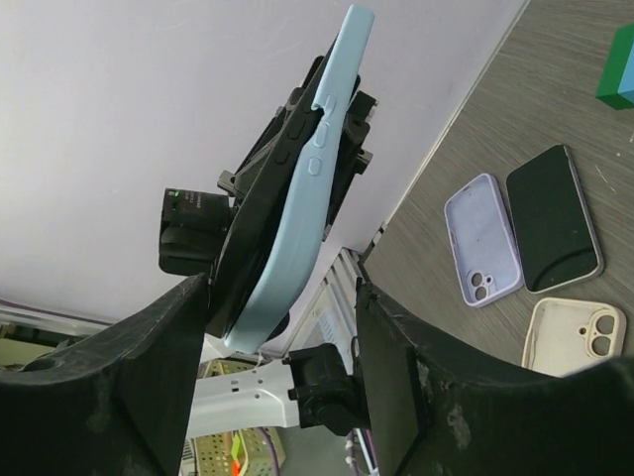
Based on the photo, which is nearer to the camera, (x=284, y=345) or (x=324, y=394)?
(x=324, y=394)

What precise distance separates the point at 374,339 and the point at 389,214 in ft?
2.170

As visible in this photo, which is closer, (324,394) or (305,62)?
(324,394)

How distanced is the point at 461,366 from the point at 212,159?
62.4cm

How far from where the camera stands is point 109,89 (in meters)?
0.569

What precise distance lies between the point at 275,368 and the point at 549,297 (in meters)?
0.293

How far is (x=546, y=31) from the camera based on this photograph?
510 millimetres

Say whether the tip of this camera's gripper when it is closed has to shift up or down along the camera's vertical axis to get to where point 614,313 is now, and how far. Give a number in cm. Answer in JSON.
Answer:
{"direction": "down", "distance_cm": 4.3}

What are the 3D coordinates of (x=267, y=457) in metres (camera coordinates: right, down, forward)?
(-0.086, 0.380, 0.732)

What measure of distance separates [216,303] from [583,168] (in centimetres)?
41.0

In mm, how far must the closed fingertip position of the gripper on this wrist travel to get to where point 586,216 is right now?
358

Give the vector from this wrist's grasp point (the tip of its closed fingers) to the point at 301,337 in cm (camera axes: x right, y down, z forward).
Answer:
(-1.9, 18.0, 69.9)

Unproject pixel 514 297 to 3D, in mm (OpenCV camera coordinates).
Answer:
(201, 60, 449)

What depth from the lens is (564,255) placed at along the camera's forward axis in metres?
0.404

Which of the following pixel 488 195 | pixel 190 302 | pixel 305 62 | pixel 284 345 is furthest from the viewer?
pixel 284 345

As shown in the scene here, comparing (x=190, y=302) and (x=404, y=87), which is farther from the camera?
(x=404, y=87)

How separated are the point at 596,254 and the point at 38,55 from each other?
66.6 centimetres

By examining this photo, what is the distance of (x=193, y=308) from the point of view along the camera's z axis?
12.2cm

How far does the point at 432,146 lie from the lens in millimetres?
698

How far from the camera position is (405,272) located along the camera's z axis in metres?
0.621

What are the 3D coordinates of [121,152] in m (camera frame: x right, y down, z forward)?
(-0.291, -0.127, 0.617)

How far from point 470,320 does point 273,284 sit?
42.0cm

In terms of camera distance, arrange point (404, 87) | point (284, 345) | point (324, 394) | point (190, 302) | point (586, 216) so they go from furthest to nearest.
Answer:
point (284, 345) → point (404, 87) → point (324, 394) → point (586, 216) → point (190, 302)

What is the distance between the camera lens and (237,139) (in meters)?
0.645

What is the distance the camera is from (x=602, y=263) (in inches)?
14.85

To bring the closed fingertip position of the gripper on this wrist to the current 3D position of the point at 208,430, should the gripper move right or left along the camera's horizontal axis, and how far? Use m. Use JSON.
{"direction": "left", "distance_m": 0.108}

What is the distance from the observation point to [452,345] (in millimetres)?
90
